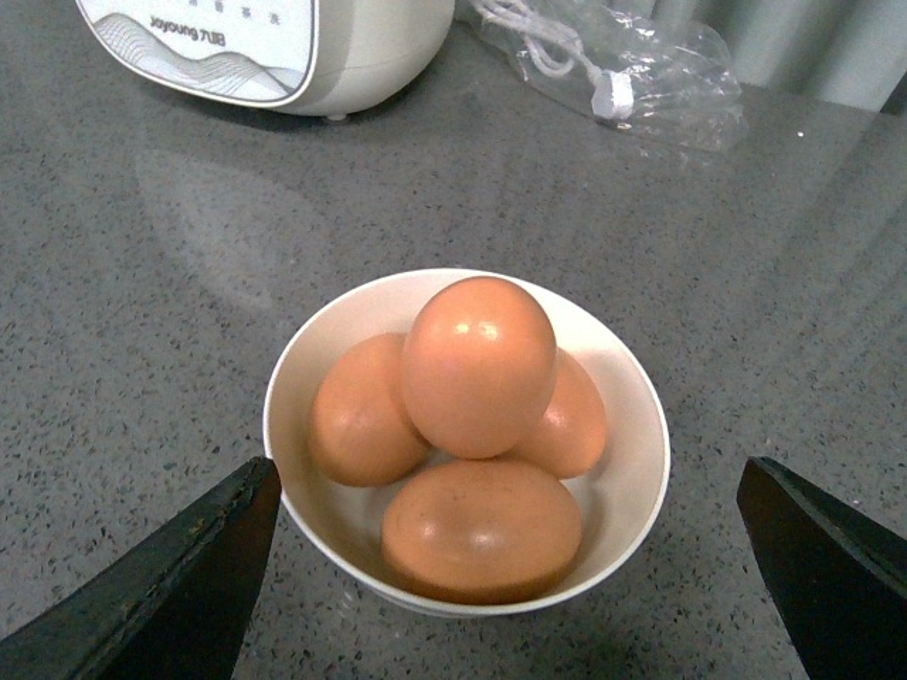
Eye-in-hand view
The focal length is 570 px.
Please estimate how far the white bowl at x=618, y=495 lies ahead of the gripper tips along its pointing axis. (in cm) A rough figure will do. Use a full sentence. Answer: The forward distance from the fingertips along the gripper's pointing direction to the white bowl is 5 cm.
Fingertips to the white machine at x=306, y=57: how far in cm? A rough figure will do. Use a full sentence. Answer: The white machine sits 27 cm from the gripper's fingertips.
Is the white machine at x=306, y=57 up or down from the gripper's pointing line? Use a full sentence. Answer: For pointing at the white machine at x=306, y=57, the required vertical shift in gripper coordinates is up.
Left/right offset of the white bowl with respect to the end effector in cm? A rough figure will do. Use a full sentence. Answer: To line the gripper up with the white bowl, it needs to move 4 cm to the right.
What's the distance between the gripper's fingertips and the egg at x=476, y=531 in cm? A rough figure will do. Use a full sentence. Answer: Measured at the fingertips, my distance to the egg at x=476, y=531 is 5 cm.
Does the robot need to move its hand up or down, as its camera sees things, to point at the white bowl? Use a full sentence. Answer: For the fingers to point right at the white bowl, the wrist-cam view says move down.
